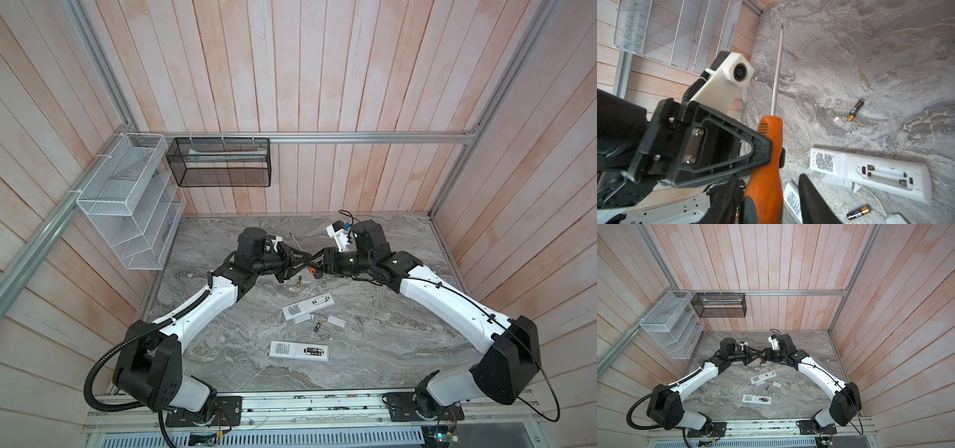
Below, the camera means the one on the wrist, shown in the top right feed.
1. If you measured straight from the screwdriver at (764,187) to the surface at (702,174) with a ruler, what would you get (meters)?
Around 0.049 m.
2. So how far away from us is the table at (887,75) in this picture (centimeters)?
Around 23.4 cm.
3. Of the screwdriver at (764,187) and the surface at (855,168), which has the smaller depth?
The screwdriver at (764,187).
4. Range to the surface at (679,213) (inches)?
Around 13.4 in.
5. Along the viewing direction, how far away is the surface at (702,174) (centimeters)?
Around 9.5 cm.
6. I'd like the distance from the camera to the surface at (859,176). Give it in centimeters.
Around 22.5 cm.
